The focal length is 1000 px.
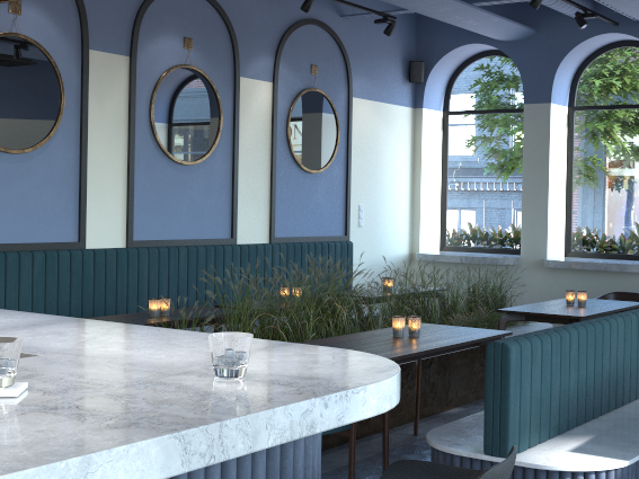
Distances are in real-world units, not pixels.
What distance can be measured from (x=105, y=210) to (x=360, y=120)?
3613 millimetres

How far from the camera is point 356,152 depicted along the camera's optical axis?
10.7 m

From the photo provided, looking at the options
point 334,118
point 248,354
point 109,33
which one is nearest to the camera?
point 248,354

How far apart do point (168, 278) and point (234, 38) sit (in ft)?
7.46

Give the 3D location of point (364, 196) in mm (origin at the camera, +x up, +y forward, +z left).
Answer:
(466, 10862, -492)

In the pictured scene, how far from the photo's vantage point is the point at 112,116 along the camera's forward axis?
801 cm

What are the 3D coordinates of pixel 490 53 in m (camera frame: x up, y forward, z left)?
(2.18, 11.54, -2.00)

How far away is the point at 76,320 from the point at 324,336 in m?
3.47

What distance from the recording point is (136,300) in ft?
26.9

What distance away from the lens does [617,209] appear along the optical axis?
35.0 ft

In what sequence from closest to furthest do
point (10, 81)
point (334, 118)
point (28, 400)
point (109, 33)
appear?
1. point (28, 400)
2. point (10, 81)
3. point (109, 33)
4. point (334, 118)

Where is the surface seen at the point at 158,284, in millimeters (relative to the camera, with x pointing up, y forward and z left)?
(-369, 8381, 1319)

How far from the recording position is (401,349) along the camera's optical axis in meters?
5.38

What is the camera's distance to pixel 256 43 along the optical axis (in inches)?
368

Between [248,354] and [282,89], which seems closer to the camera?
[248,354]

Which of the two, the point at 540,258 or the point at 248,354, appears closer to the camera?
the point at 248,354

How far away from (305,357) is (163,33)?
6096 mm

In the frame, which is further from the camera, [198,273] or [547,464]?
[198,273]

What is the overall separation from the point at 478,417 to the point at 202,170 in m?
4.42

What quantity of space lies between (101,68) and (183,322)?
9.11ft

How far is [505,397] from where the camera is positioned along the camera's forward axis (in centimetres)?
427

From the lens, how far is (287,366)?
2.65 m

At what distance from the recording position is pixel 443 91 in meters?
11.9
